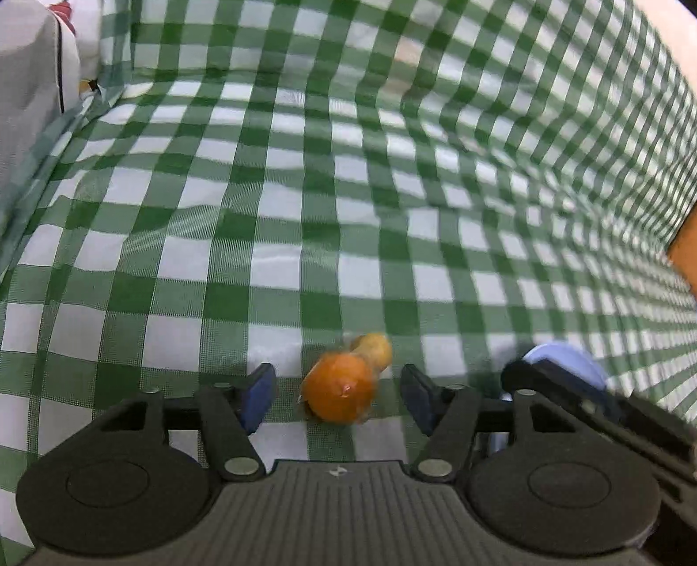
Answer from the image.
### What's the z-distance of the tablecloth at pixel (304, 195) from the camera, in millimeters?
258mm.

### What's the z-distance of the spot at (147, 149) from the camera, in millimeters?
227mm.

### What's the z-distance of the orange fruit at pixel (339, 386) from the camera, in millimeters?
155mm.

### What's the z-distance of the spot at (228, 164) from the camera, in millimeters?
249mm.

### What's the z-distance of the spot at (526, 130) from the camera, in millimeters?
426mm.

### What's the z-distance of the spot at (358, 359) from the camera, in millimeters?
169mm.

